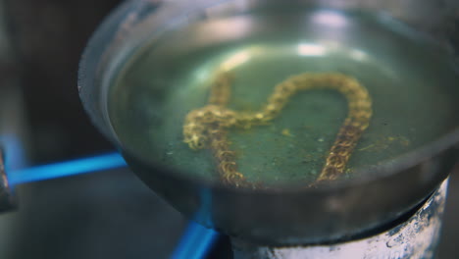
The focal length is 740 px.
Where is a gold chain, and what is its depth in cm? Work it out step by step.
Location: (225, 118)
Edges: (183, 129), (372, 112)
Apparent size = √((372 − 183)² + (129 − 112)²) = 190 px
True size ≈ 5.8 cm
Depth = focal length × true size / apparent size = 740 × 5.8 / 190 = 22.6 cm
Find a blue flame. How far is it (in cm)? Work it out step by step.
Location: (66, 169)
Edges: (8, 179), (124, 159)
Apparent size = √((124 − 8)² + (179 − 159)²) = 118 px
True size ≈ 4.5 cm
Depth = focal length × true size / apparent size = 740 × 4.5 / 118 = 28.2 cm
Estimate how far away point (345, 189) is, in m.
0.170
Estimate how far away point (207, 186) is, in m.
0.170
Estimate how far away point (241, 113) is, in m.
0.230
